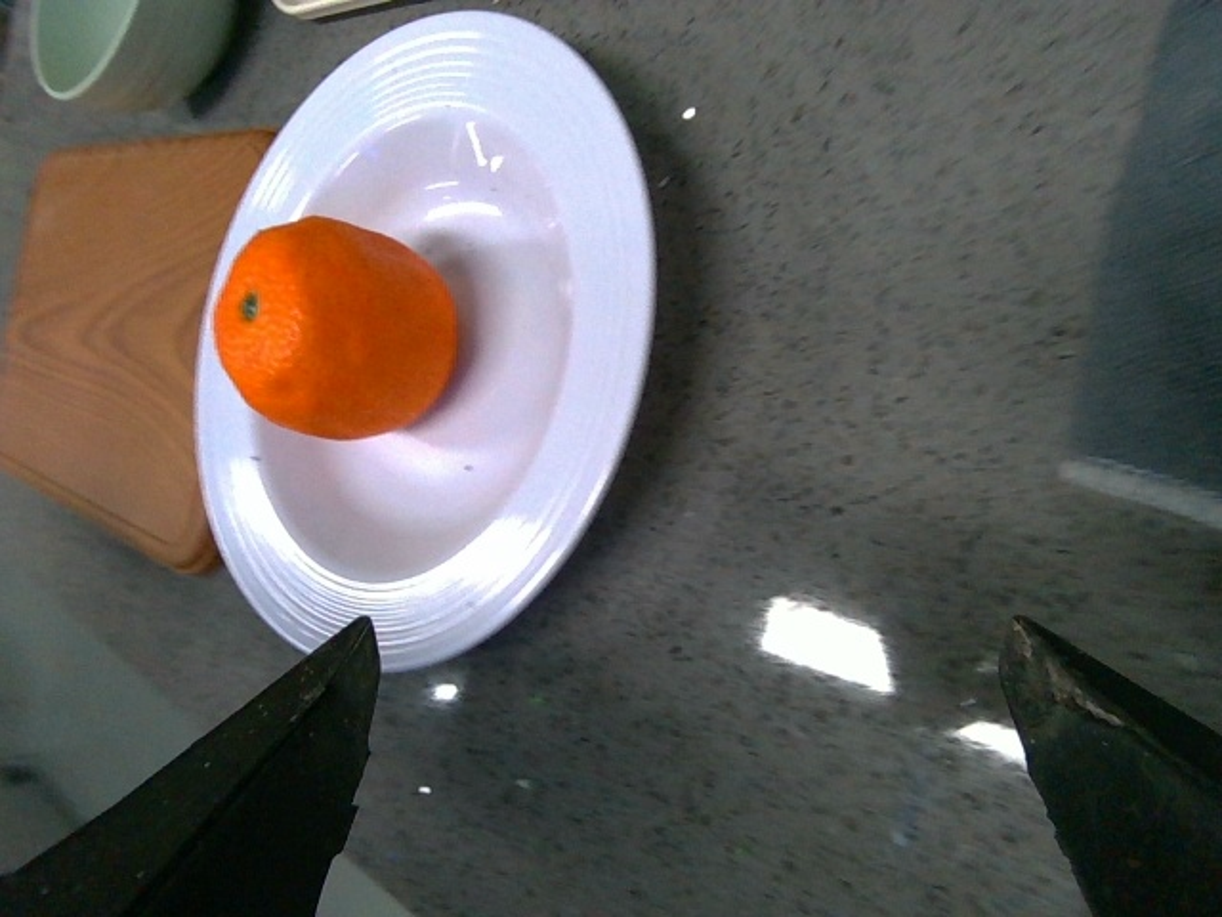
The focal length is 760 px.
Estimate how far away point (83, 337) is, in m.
0.451
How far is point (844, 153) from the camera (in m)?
0.212
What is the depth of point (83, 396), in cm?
44.3
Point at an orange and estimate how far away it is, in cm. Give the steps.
Position in the image: (333, 323)
Edge pixels: (223, 293), (451, 369)
Size in the image = √((451 − 223)² + (369 − 293)²) = 240 px
Physical size ≈ 7.3 cm
Depth = focal length × physical size / size in the image = 760 × 7.3 / 240 = 23.1 cm
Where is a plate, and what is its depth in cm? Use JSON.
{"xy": [464, 138], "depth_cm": 26.6}
